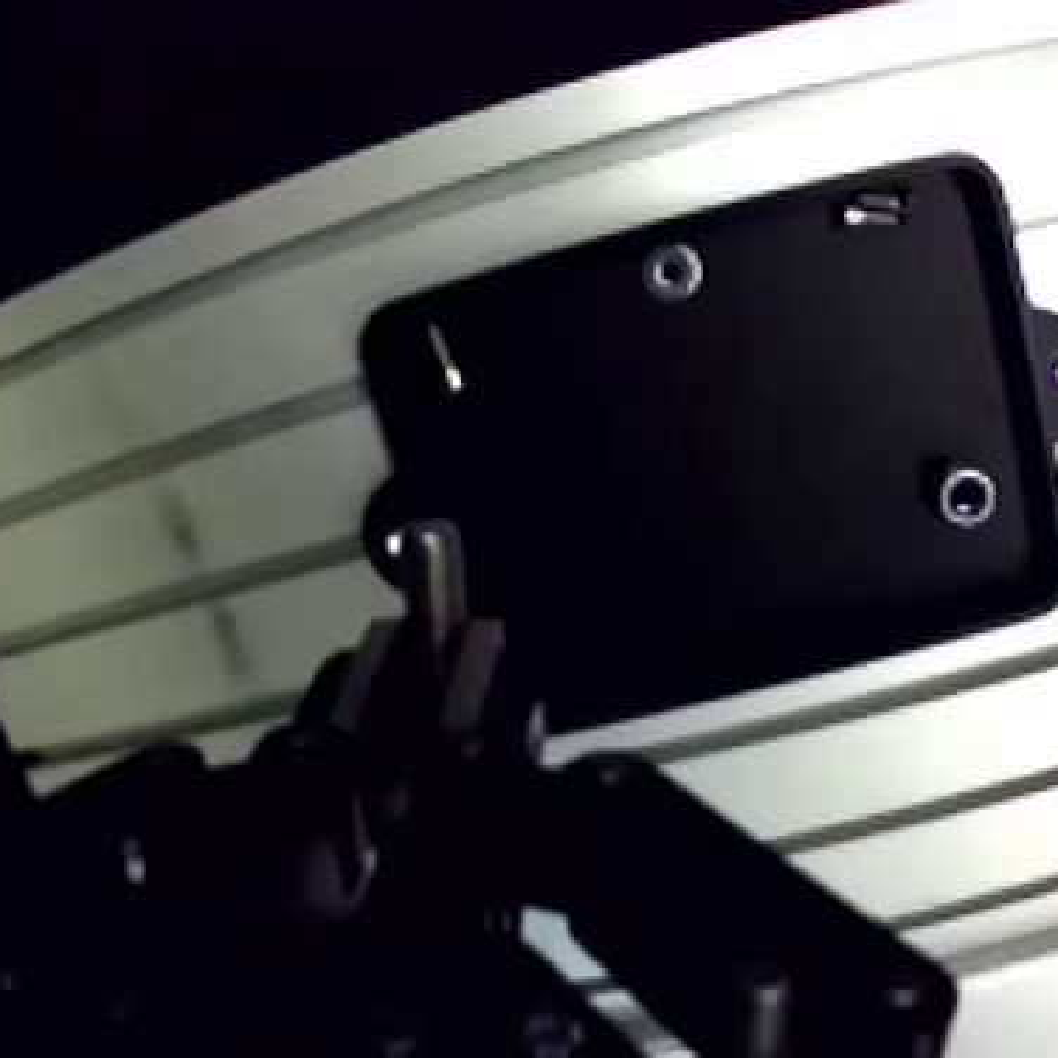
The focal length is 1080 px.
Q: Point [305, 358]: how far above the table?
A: Roughly 0.0 centimeters
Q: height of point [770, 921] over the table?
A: Roughly 24.6 centimeters
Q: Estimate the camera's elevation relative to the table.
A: Roughly 33.4 centimeters
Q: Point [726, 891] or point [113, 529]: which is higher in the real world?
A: Point [726, 891]
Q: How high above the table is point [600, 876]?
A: Roughly 23.2 centimeters
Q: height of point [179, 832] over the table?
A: Roughly 23.7 centimeters
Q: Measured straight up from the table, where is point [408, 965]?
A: Roughly 26.1 centimeters
